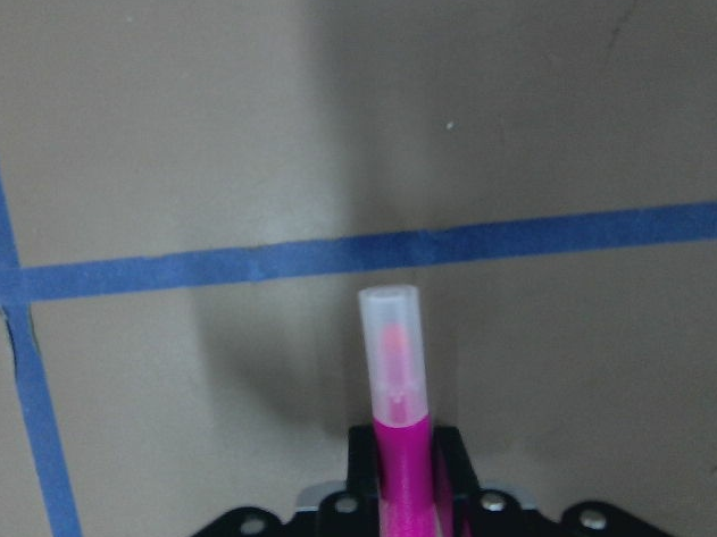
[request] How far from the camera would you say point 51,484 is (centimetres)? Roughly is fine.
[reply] I'd say 17 centimetres.
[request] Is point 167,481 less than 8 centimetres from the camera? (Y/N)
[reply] N
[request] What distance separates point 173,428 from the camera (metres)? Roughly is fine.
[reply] I'd say 0.16 metres.
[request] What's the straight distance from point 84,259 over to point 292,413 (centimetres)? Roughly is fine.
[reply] It comes to 7 centimetres.
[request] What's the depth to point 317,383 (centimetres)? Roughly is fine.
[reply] Approximately 15 centimetres.
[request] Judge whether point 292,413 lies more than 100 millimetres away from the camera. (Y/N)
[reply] Y
